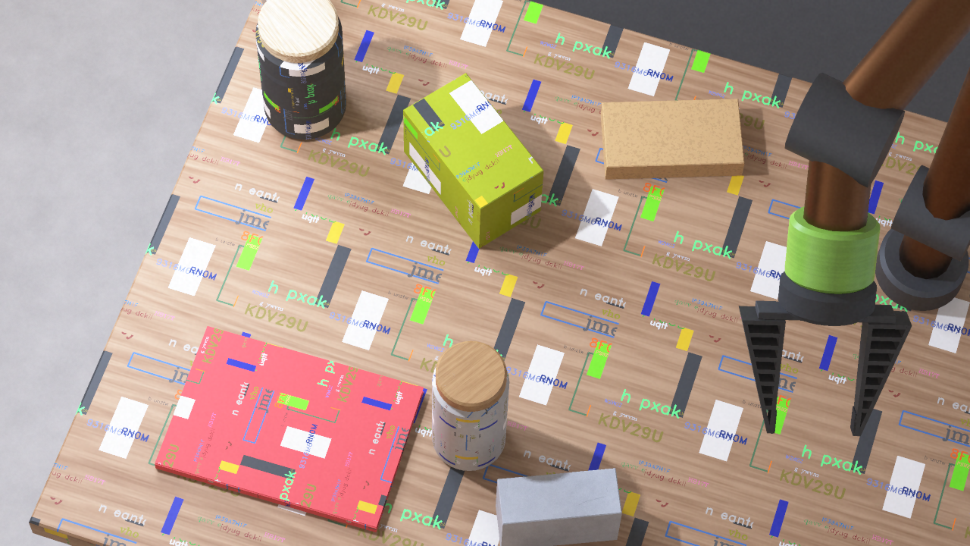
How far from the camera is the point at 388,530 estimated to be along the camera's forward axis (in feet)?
7.42

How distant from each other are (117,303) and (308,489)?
3.008ft

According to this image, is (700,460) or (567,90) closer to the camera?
(700,460)

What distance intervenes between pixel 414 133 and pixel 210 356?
0.27 meters

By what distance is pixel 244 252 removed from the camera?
2.38 metres

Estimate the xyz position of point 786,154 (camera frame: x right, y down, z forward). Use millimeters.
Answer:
(280, -110, 2433)

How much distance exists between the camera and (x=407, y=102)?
2449 millimetres

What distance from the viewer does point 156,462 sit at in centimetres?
227.5

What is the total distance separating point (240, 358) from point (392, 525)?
20.5cm

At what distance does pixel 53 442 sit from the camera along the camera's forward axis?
3.04m

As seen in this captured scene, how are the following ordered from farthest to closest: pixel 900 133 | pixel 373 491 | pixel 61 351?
pixel 61 351, pixel 900 133, pixel 373 491

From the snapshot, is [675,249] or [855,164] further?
[675,249]

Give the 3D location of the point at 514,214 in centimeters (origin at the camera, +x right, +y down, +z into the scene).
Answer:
(2.6, -5.2, 237.0)

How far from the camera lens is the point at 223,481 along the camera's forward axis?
2.27m

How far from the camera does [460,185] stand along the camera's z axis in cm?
232.7

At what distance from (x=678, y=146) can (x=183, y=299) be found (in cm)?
47.2

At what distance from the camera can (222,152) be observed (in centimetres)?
242.3

